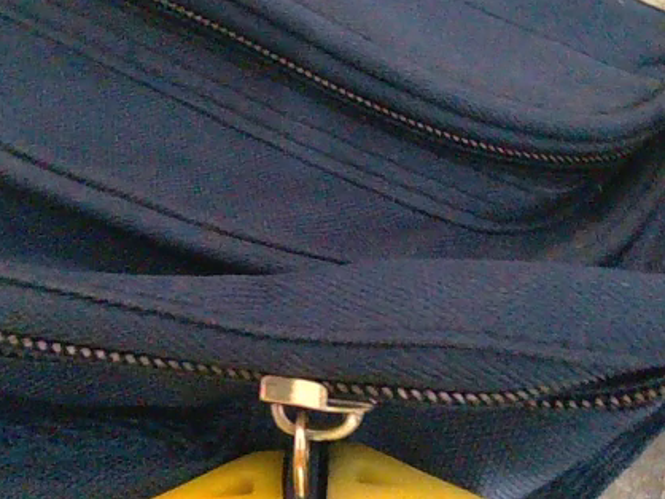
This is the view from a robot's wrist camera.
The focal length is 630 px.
Tell me how far into the scene the spot at (53, 344) sits, measured from the camera. (in mm) A rough figure will do. 73 mm.
Could you estimate how far the spot at (331, 444) is from the camera (mm)? A rough figure will do. 90 mm.
What is the depth value of the spot at (400, 282) (mm)? A rough figure will do. 77 mm.
How far does the spot at (85, 37) lie from the point of view of this shot (mm)? A rough figure will do. 94 mm.
What's the camera depth reading for the spot at (51, 40) (mm)? A rough figure will do. 93 mm.
Could you estimate how far the spot at (136, 83) is from the camera (mm)? A rough figure will do. 95 mm.
